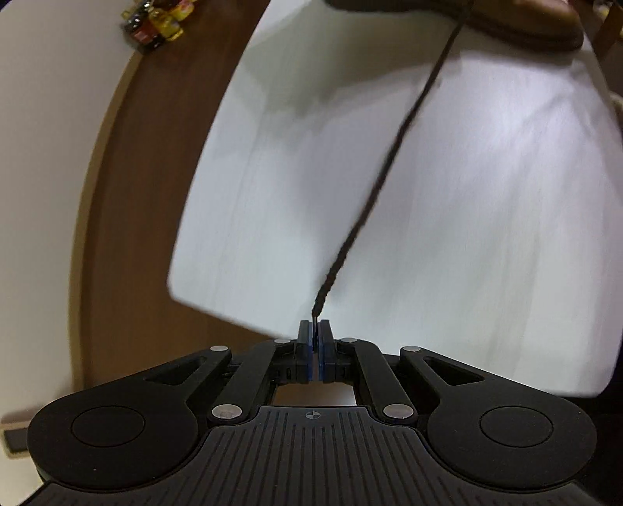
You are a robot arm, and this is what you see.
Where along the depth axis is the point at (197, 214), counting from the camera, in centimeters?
Somewhere near 22.4 centimeters.
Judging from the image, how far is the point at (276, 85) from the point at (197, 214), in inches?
Around 5.0 inches, point to point.
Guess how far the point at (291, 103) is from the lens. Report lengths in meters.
That's 0.211 meters.
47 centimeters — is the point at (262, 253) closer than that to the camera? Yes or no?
yes
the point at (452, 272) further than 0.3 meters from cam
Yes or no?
no
